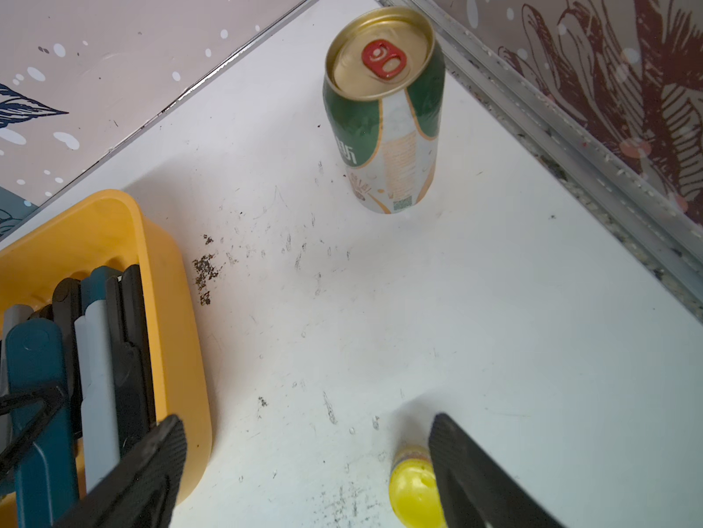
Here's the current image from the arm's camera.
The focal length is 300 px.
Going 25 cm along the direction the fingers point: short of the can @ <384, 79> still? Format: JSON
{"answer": false}

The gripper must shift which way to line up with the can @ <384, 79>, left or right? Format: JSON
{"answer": "right"}

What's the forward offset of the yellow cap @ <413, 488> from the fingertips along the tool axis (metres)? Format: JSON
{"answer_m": 0.030}

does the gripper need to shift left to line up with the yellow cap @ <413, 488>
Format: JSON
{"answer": false}

